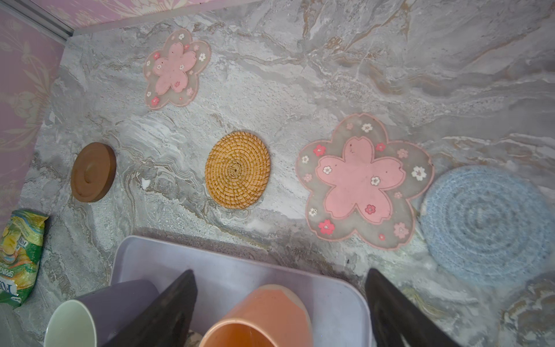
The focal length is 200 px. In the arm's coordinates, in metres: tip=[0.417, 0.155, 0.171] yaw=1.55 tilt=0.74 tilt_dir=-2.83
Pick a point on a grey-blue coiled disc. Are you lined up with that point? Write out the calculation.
Grey-blue coiled disc: pixel (486, 222)
Spot straight below the gripper: (315, 244)
Offset right in the picture ≈ 0.171 m
Offset up in the picture ≈ 0.026 m
Picture right, in the arm's axes = (cos(yaw), sin(yaw)) = (cos(1.55), sin(1.55)) = (0.021, 1.000)
Picture up, in the arm's axes = (-sin(yaw), cos(yaw)) = (-1.000, 0.021)
Move = offset right × picture right + offset up × picture up = 0.171 × (0.021, 1.000) + 0.026 × (-1.000, 0.021) = (-0.022, 0.172) m
Target = tip + move = (0.417, 0.155) + (-0.022, 0.172) = (0.395, 0.327) m
Length of the move = √((-0.022)² + 0.172²) = 0.173 m
Lined up (within 0.02 m)? 0.173 ≥ 0.02, so no
